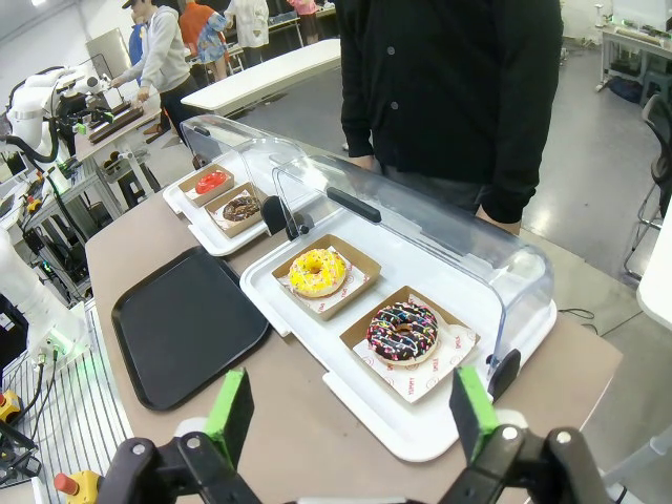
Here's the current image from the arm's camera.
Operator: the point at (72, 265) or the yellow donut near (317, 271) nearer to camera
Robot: That's the yellow donut near (317, 271).
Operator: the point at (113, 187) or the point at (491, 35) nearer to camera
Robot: That's the point at (491, 35).
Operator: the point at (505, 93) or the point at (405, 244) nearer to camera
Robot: That's the point at (505, 93).
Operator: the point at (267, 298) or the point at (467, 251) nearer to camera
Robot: That's the point at (467, 251).
